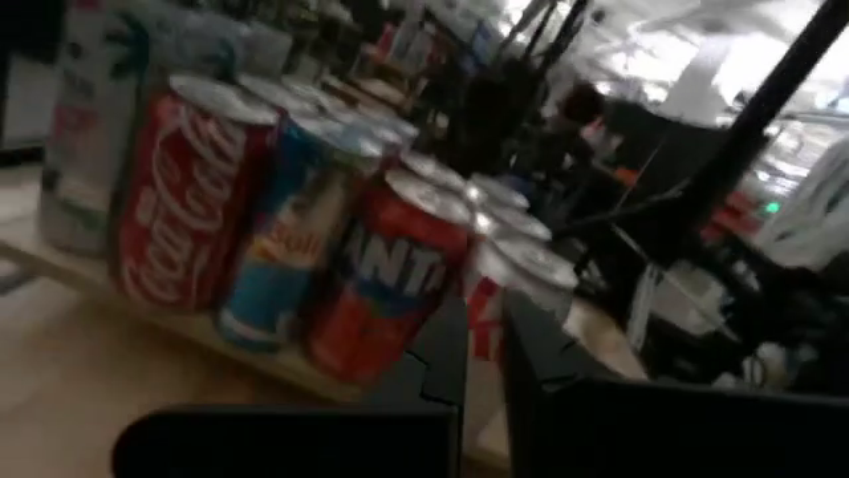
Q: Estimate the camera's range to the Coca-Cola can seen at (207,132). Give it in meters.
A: Maybe 0.207 meters.
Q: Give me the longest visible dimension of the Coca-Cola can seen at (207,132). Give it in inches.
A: About 5.3 inches, I think.
